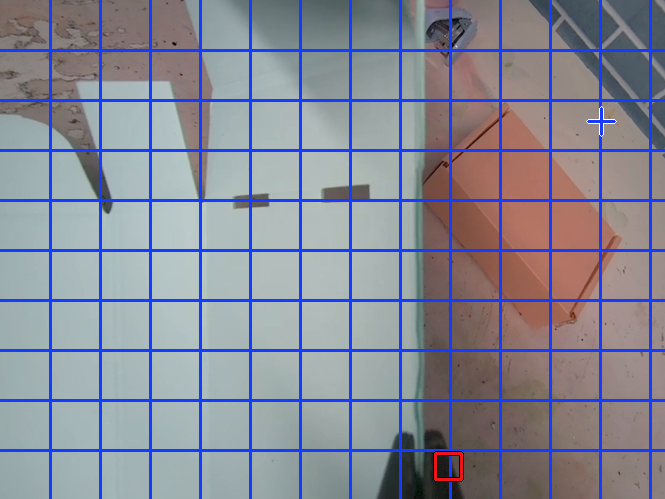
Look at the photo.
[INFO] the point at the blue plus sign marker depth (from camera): 39 cm.
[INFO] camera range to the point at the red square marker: 8 cm.
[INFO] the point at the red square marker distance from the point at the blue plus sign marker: 47 cm.
